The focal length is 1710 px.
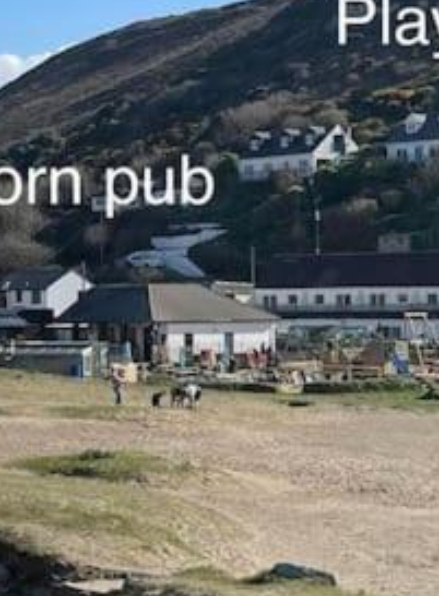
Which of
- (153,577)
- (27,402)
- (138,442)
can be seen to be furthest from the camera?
(27,402)

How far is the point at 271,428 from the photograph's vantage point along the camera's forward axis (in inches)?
2178

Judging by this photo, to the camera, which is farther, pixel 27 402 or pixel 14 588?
pixel 27 402

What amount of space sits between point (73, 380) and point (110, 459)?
129 feet

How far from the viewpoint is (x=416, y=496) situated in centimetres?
3611

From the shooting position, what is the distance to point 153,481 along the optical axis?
113 feet

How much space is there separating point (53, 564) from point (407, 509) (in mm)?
12437

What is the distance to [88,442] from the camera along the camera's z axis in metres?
47.4

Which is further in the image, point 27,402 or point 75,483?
point 27,402

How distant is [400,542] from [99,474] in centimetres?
758

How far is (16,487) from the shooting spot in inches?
1161

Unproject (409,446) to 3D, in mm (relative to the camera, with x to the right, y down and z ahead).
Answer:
(5347, 4172, 48835)

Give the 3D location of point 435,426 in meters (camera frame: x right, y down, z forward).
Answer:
(7.08, 4.21, 56.81)

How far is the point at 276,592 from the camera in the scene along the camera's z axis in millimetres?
19412

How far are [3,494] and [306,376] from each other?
52.0 metres

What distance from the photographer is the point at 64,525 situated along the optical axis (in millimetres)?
25531

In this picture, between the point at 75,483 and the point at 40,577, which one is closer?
the point at 40,577

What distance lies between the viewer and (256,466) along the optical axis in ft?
139

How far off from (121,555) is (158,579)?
9.55 ft

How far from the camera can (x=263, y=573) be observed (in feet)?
73.6

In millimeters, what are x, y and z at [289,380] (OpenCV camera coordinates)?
(3111, 3697, 76969)

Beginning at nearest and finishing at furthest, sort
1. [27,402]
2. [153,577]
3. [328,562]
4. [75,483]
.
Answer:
1. [153,577]
2. [328,562]
3. [75,483]
4. [27,402]

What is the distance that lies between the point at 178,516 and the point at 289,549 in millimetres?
1884
